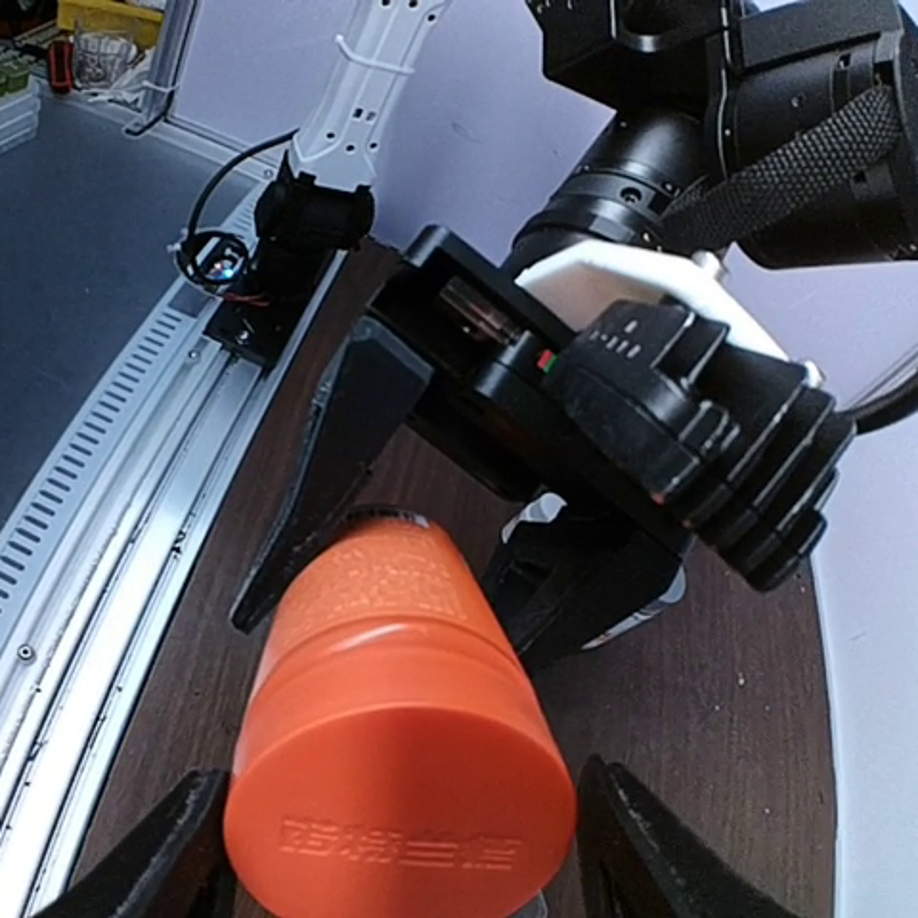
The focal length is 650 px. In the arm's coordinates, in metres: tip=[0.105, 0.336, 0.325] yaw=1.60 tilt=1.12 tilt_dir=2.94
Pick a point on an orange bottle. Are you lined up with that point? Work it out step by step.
Orange bottle: pixel (402, 788)
Spot straight below the gripper: (407, 801)
Gap right in the image ≈ -0.008 m
Gap up in the image ≈ 0.000 m
Image right, in the arm's axes = (cos(yaw), sin(yaw)) = (cos(1.60), sin(1.60)) = (-0.029, 1.000)
Image up, in the arm's axes = (-sin(yaw), cos(yaw)) = (-1.000, -0.029)
Move = gap right × image right + gap up × image up = -0.008 × (-0.029, 1.000) + 0.000 × (-1.000, -0.029) = (0.000, -0.008) m
Goal = tip + move = (0.105, 0.336) + (0.000, -0.008) = (0.105, 0.328) m
Distance to move = √(0.000² + (-0.008)²) = 0.008 m
Lined up (within 0.02 m)? 0.008 < 0.02, so yes
